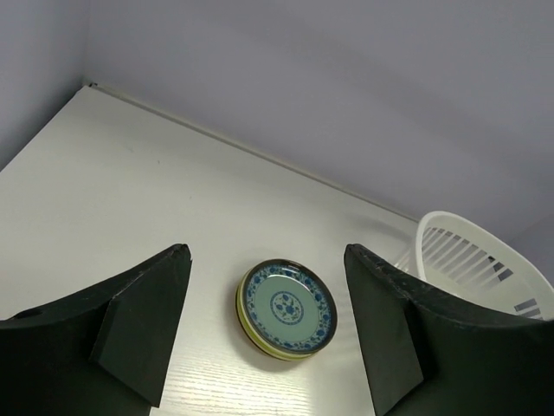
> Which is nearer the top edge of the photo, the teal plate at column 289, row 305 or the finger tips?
the finger tips
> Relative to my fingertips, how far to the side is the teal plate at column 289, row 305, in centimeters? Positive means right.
2.2
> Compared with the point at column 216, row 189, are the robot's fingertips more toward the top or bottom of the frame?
bottom
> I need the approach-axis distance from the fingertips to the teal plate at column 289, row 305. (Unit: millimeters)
132
